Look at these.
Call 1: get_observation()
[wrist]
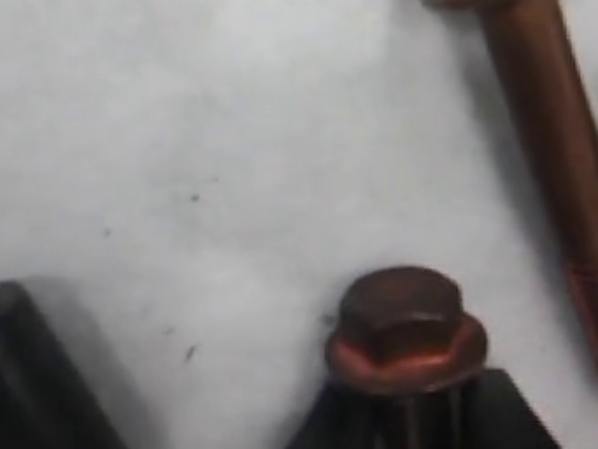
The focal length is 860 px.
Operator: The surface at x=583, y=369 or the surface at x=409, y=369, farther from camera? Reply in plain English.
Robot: It's the surface at x=583, y=369.
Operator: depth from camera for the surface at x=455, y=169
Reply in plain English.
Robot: Close to 10.7 cm.
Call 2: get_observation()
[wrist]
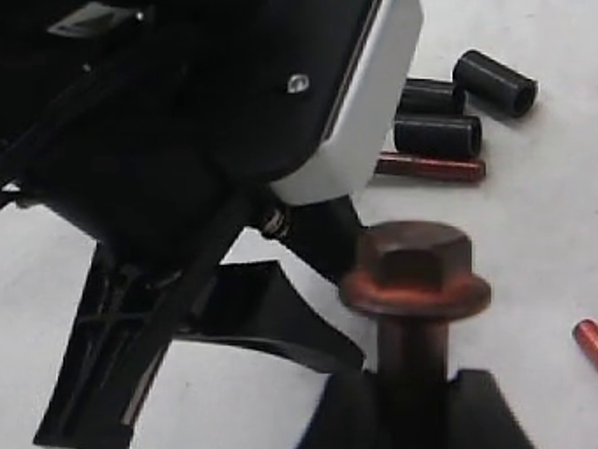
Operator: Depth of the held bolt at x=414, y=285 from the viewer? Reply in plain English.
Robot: Maybe 10.2 cm.
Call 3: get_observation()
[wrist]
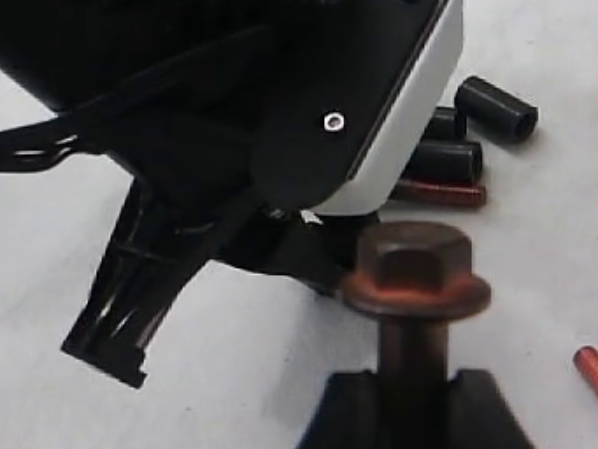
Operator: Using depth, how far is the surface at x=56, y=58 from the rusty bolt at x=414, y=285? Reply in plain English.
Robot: About 11.8 cm.
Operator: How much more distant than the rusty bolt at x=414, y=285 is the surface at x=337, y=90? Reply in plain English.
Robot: Roughly 9.7 cm.
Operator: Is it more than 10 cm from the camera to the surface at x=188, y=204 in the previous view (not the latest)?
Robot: yes
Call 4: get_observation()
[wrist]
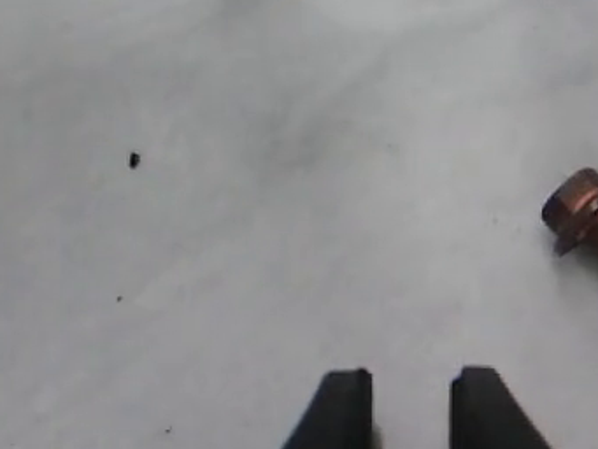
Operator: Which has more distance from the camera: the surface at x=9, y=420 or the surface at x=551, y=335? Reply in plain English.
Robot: Farther: the surface at x=9, y=420
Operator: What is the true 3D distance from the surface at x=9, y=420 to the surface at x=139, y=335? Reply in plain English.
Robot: Somewhere around 3.6 cm.
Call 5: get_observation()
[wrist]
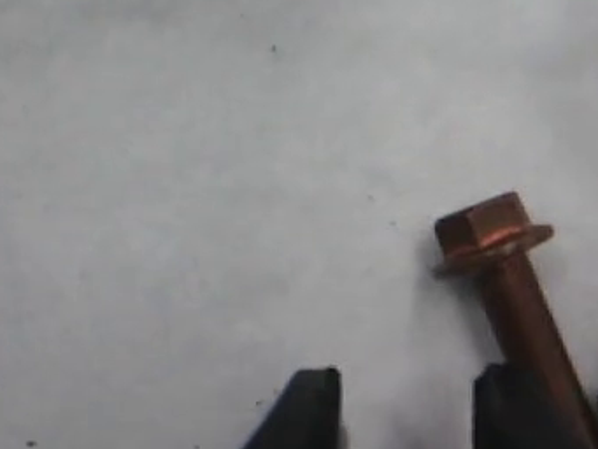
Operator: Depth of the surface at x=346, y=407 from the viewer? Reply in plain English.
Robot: I'd estimate 14.0 cm.
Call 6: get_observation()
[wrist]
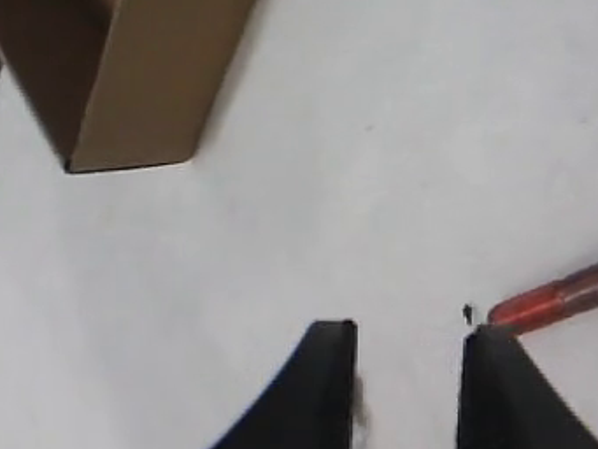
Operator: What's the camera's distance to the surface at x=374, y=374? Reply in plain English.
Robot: Somewhere near 27.8 cm.
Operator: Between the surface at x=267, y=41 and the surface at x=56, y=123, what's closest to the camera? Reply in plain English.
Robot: Going with the surface at x=267, y=41.
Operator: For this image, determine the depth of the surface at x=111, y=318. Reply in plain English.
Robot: Around 42.1 cm.
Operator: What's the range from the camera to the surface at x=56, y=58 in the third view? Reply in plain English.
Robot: Close to 19.5 cm.
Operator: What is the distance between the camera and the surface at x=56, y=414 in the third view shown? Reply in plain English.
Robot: About 35.6 cm.
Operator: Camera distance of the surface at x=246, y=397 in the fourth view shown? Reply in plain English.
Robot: That's 19.7 cm.
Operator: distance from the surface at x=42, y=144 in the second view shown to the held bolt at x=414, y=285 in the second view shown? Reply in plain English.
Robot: ~11.9 cm
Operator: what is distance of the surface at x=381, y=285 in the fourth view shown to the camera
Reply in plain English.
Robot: The camera is 19.1 cm from the surface at x=381, y=285 in the fourth view shown.
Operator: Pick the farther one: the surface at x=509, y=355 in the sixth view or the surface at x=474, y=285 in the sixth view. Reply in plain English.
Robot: The surface at x=474, y=285 in the sixth view is farther.
